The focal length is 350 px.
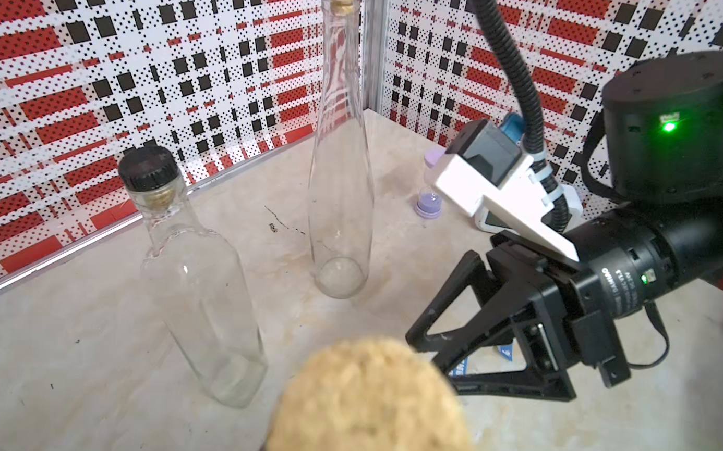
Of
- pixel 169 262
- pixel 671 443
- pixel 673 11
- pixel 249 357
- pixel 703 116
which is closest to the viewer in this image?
pixel 703 116

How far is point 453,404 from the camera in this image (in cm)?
7.1

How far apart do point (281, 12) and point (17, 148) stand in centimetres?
42.0

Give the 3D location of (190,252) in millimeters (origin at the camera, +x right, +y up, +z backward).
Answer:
(-113, -17, -231)

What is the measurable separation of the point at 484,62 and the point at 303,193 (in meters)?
0.39

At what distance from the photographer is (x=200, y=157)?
627mm

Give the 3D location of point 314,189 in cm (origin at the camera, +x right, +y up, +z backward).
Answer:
(-4.8, 3.6, -36.6)

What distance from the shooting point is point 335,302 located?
1.488 ft

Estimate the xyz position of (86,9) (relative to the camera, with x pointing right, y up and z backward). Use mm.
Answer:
(-328, 241, -410)

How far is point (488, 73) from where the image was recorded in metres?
0.63

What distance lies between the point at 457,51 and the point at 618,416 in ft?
1.88

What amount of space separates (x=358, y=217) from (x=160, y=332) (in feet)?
0.88

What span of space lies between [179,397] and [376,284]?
0.26m

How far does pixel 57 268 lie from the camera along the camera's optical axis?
0.47 meters

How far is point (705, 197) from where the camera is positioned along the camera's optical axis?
0.634ft

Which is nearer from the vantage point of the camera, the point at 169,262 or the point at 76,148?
the point at 169,262

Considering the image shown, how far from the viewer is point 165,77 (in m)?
0.52

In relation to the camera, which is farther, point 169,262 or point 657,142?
point 169,262

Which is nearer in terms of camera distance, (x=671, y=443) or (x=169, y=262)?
(x=169, y=262)

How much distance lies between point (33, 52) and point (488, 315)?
1.781 ft

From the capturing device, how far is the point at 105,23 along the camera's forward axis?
0.43 metres

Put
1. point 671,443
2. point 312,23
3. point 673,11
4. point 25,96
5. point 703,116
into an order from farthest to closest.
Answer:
point 312,23 > point 673,11 > point 25,96 > point 671,443 > point 703,116

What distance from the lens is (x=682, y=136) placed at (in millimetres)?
178
